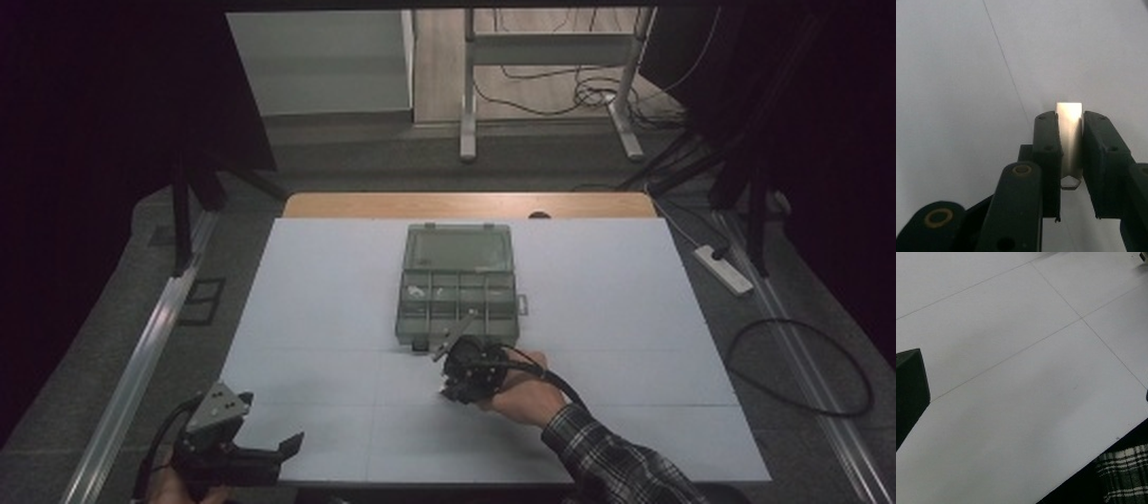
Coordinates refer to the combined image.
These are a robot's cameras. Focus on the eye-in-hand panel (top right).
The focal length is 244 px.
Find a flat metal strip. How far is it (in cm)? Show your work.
Location: (1069, 138)
Endpoints: (1069, 102), (1069, 188)
Span in pixels = 188 - 102 = 86 px
Physical span ≈ 3.3 cm
Distance = focal length · physical span / span in pixels = 244 · 3.3 / 86 = 9.4 cm
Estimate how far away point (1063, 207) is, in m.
0.119
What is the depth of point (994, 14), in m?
0.136
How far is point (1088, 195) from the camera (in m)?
0.118
